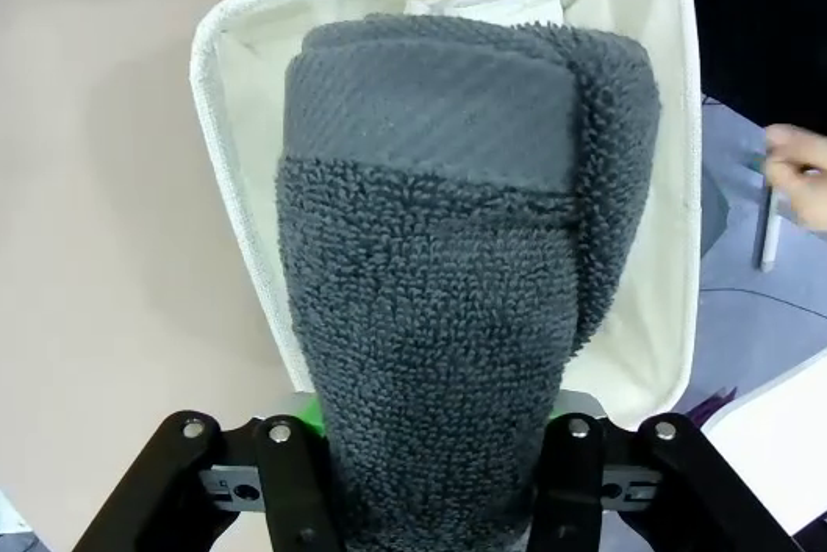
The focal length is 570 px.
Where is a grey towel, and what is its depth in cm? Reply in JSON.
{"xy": [463, 172], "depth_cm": 8.3}
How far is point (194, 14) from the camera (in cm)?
27.9
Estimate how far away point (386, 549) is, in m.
0.093
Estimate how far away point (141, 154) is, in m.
0.295
